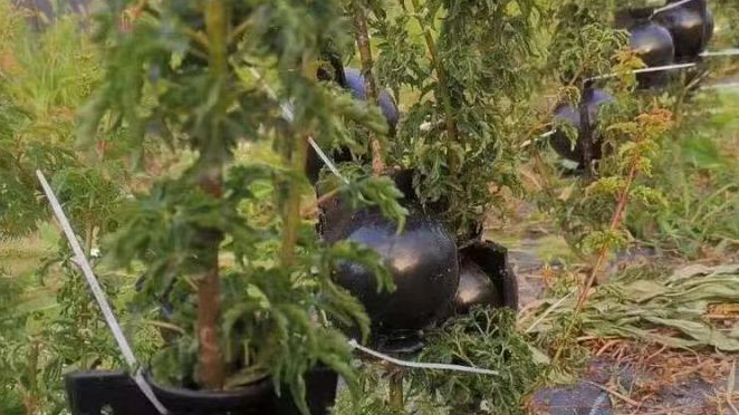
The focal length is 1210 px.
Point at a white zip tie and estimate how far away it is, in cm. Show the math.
Position in the image: (101, 297)
Opposite edges: (36, 171), (160, 414)
Size in pixels = √((160 − 36)² + (414 − 171)²) = 273 px
Physical size ≈ 9.0 cm
Depth = focal length × physical size / size in pixels = 1210 × 9.0 / 273 = 39.9 cm
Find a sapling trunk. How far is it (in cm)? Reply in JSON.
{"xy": [211, 239], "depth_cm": 36.2}
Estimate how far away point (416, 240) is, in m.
0.551
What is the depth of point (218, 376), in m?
0.388
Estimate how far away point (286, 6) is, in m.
0.329
